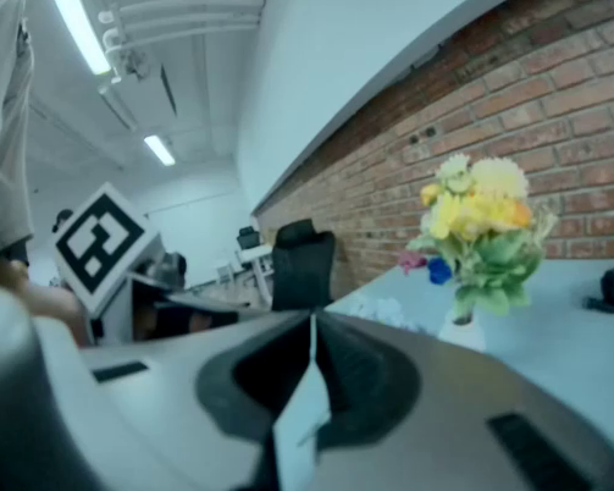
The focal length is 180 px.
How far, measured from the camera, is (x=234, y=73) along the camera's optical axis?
5.706 feet

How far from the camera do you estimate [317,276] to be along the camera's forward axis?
3.719ft

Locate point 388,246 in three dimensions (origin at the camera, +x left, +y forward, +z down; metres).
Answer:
(-0.393, 0.838, 0.009)

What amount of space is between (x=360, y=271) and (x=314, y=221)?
59.7cm

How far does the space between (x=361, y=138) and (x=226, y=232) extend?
3988mm

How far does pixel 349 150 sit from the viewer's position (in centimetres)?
84.9

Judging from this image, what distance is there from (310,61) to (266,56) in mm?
765

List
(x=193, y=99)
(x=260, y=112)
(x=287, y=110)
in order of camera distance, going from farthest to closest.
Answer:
(x=193, y=99), (x=260, y=112), (x=287, y=110)

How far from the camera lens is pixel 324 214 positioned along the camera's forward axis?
1315 millimetres

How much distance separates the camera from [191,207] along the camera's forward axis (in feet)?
12.59

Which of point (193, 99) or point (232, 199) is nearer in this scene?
point (193, 99)

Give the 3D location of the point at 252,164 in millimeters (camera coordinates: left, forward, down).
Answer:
(803, 2416, -1157)

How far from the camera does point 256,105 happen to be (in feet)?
4.96

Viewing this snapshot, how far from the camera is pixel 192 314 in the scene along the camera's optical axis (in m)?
0.11

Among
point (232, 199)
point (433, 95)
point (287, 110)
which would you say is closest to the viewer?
point (433, 95)

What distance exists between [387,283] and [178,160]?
5052 millimetres

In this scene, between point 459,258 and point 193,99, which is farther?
point 193,99

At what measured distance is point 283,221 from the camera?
91.19 inches

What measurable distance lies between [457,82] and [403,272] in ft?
2.08

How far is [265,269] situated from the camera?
209.5 cm

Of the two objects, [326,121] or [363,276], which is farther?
[363,276]

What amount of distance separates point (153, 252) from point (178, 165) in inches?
200.55

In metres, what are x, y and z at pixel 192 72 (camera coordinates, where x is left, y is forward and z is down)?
(1.543, 1.535, -2.192)
